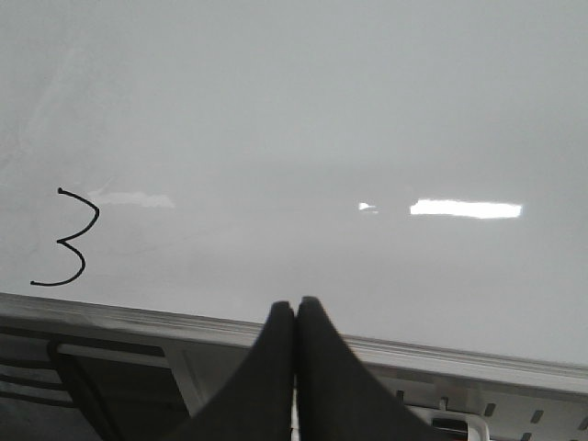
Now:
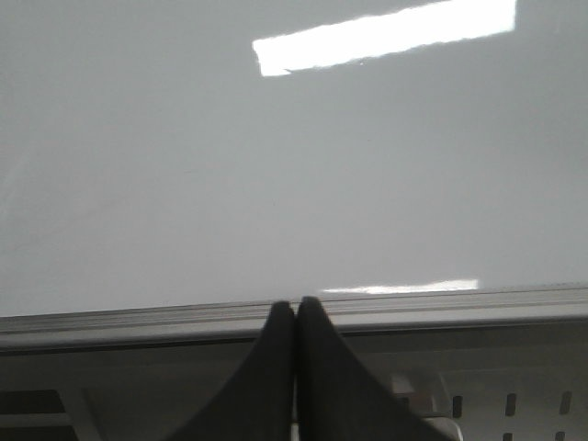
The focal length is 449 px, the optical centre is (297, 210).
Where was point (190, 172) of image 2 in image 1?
[289, 211]
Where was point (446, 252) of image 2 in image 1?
[512, 322]
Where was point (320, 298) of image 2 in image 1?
[392, 340]
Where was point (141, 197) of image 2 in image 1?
[244, 227]
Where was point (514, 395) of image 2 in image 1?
[541, 411]
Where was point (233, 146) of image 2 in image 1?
[330, 194]
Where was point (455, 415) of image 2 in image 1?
[486, 415]
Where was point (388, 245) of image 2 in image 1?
[459, 307]
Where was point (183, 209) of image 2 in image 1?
[280, 243]
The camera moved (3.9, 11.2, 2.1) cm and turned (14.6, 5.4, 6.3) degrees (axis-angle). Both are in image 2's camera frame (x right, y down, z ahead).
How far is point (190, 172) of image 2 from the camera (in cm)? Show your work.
Match in image 1: (289, 211)
Lens distortion: small
Without the rotation = (289, 211) rotated by (-14.6, -5.4, -6.3) degrees = (252, 332)
Disparity in y = 332 - 172 = 160 px
Pixels from centre = 332 - 210 = 122 px
Depth = (focal length · move down - pixels from centre · move ahead) / disparity = (449 · 11.2 - 122 · 2.1) / 160 = (5028.8 - 256.2) / 160 = 4772.6 / 160 = 29.8 cm
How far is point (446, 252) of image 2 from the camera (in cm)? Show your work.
Match in image 1: (512, 322)
Lens distortion: small
Without the rotation = (512, 322) rotated by (-14.6, -5.4, -6.3) degrees = (497, 422)
Disparity in y = 422 - 252 = 170 px
Pixels from centre = 422 - 210 = 212 px
Depth = (focal length · move down - pixels from centre · move ahead) / disparity = (449 · 11.2 - 212 · 2.1) / 170 = (5028.8 - 445.2) / 170 = 4583.6 / 170 = 27.0 cm
